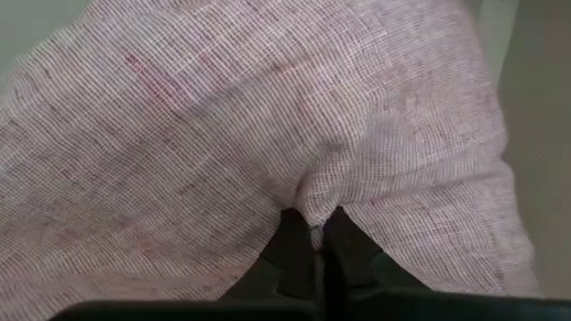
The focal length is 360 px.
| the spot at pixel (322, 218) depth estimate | 96 millimetres |
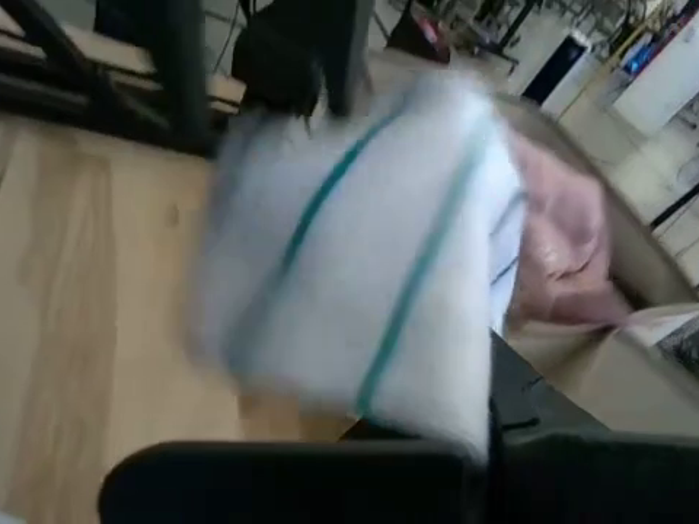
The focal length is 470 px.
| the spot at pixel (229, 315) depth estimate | 83 millimetres |
